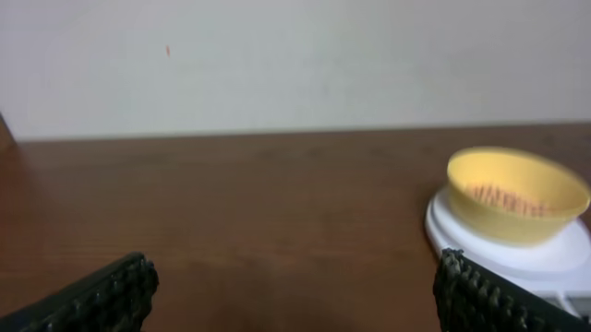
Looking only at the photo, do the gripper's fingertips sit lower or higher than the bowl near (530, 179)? The gripper's fingertips are lower in the photo.
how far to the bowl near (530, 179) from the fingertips It's 0.346 m.
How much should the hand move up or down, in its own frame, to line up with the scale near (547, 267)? Shift 0.128 m down.
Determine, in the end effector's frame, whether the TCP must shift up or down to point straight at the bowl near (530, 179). The gripper should go down.
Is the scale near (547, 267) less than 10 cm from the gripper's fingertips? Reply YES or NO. NO.
